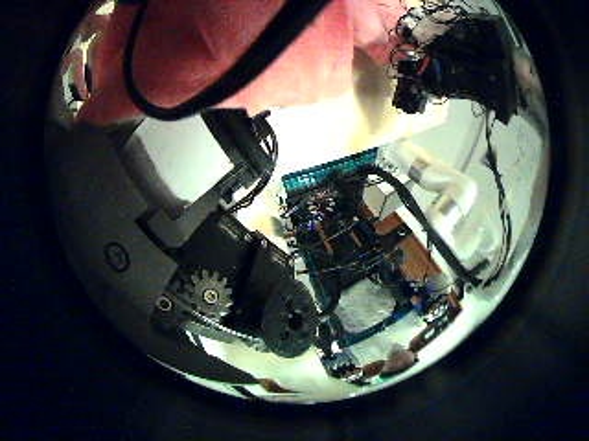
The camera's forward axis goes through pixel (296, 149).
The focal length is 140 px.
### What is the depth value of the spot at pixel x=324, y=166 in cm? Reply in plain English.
It's roughly 38.2 cm from the lens.

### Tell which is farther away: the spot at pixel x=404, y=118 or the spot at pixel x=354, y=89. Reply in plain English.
The spot at pixel x=404, y=118 lies farther out.

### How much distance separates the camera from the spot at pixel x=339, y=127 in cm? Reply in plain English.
That's 28.1 cm.

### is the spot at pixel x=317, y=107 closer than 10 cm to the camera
no

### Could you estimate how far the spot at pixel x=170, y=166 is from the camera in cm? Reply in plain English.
I'd estimate 21.2 cm.

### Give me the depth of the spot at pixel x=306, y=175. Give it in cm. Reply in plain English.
38.1 cm from the camera.

